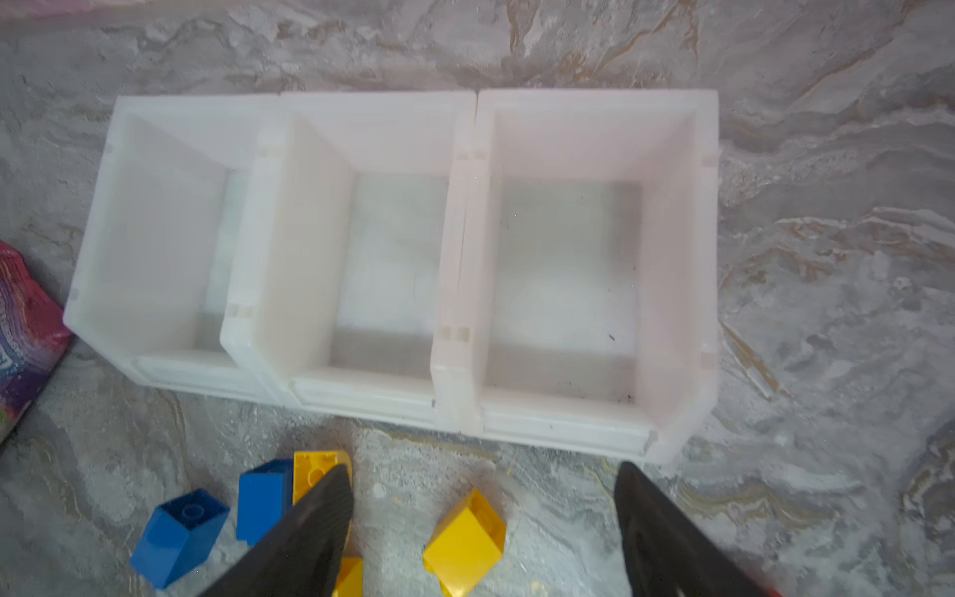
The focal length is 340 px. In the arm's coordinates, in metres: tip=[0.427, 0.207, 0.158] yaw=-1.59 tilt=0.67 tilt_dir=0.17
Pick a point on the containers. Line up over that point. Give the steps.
Containers: at (564, 422)
Spot straight below the gripper: (504, 424)
Offset right in the picture ≈ 0.033 m
Offset up in the picture ≈ 0.003 m
Picture right, in the arm's axes = (cos(yaw), sin(yaw)) = (cos(-1.59), sin(-1.59)) = (-0.019, -1.000)
Picture up, in the arm's axes = (-sin(yaw), cos(yaw)) = (1.000, -0.019)
Move = offset right * picture right + offset up * picture up = 0.033 * (-0.019, -1.000) + 0.003 * (1.000, -0.019) = (0.002, -0.033) m
Target = tip + move = (0.427, 0.207) + (0.002, -0.033) = (0.429, 0.174) m
Length of the move = sqrt(0.002^2 + (-0.033)^2) = 0.033 m
Lined up before the move (within 0.02 m)? 0.033 >= 0.02, so no
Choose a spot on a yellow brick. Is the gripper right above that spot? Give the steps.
Yellow brick: at (464, 543)
Spot straight below the gripper: (504, 424)
Offset right in the picture ≈ -0.026 m
Offset up in the picture ≈ -0.066 m
Picture right, in the arm's axes = (cos(yaw), sin(yaw)) = (cos(-1.59), sin(-1.59)) = (-0.019, -1.000)
Picture up, in the arm's axes = (-sin(yaw), cos(yaw)) = (1.000, -0.019)
Move = offset right * picture right + offset up * picture up = -0.026 * (-0.019, -1.000) + (-0.066) * (1.000, -0.019) = (-0.066, 0.027) m
Target = tip + move = (0.427, 0.207) + (-0.066, 0.027) = (0.361, 0.234) m
Length of the move = sqrt((-0.066)^2 + 0.027^2) = 0.071 m
Lined up (within 0.02 m)? 0.071 >= 0.02, so no
